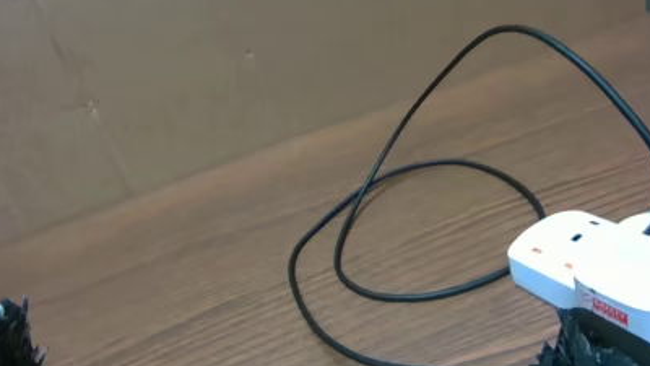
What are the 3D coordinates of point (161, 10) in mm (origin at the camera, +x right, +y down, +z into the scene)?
(-179, -189, 557)

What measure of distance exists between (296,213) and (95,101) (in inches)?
11.11

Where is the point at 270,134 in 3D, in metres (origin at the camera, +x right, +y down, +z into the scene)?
(-0.067, -0.060, 0.639)

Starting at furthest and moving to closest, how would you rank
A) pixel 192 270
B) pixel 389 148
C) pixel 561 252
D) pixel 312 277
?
pixel 389 148 > pixel 192 270 > pixel 312 277 > pixel 561 252

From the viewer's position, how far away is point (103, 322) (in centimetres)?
44.1

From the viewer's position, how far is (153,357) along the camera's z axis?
0.39 meters

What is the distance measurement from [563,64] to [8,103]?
627mm

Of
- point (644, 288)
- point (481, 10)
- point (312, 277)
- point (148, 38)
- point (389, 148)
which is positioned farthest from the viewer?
point (481, 10)

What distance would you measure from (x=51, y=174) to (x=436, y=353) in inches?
19.92

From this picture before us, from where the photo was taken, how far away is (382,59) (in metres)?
0.62

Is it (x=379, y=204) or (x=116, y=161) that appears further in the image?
(x=116, y=161)

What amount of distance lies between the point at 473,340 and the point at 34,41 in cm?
52.6

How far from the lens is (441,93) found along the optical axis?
2.046 ft

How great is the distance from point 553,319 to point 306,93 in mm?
392

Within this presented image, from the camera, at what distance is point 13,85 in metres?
0.57

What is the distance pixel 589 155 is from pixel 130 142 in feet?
1.58

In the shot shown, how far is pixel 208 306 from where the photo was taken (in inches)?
16.44

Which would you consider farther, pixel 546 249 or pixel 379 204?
pixel 379 204

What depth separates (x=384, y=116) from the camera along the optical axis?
0.62 metres

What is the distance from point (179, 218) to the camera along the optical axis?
55.7 centimetres

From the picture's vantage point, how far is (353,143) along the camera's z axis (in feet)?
1.91

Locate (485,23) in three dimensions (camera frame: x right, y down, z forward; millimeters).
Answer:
(190, -190, 621)

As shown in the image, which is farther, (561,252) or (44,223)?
(44,223)
